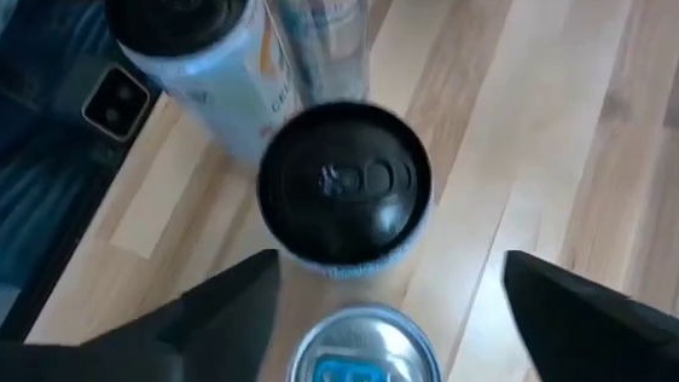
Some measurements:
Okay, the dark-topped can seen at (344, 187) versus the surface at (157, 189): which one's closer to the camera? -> the dark-topped can seen at (344, 187)
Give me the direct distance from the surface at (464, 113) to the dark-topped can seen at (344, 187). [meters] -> about 0.200 meters
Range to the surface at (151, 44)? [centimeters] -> about 14.3 centimeters
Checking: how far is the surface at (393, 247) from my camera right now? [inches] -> about 4.5 inches
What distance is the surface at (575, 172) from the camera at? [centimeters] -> about 26.8 centimeters
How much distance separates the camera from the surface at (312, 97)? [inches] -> about 10.2 inches
